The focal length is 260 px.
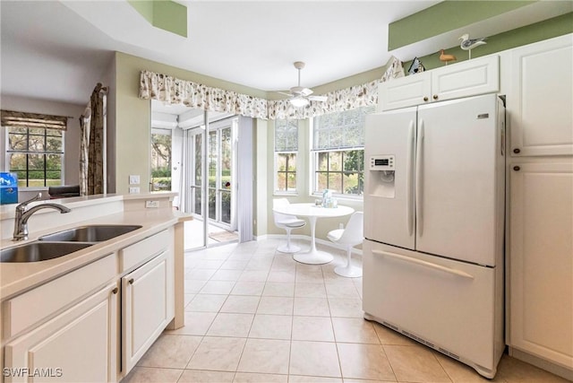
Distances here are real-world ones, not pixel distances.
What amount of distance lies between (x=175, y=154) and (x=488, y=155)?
6644 millimetres

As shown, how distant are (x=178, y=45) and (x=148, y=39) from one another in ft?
1.04

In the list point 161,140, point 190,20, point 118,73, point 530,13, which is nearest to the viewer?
point 530,13

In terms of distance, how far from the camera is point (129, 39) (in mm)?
2631

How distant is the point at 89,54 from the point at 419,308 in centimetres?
436

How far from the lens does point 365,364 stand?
177 centimetres

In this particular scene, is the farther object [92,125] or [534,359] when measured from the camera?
[92,125]

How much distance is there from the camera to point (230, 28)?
8.86 ft

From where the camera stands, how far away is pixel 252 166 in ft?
15.6

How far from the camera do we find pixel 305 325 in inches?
87.3

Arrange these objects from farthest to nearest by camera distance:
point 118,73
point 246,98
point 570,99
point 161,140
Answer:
point 161,140 → point 246,98 → point 118,73 → point 570,99

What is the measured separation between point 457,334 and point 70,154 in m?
7.41

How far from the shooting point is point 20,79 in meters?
4.19

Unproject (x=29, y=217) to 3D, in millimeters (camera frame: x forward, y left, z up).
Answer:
(1507, 1460, -148)

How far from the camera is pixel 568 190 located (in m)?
1.59

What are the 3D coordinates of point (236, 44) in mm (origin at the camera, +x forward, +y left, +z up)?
(3045, 572, 1689)

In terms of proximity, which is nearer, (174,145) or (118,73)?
(118,73)

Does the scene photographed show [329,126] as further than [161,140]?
No

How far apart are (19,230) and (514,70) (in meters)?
3.10

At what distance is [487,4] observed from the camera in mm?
2084

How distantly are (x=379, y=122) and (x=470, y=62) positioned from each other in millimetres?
732

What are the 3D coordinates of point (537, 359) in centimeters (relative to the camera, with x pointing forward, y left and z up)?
(176, -167, -112)

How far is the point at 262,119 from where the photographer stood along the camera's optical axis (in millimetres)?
4750
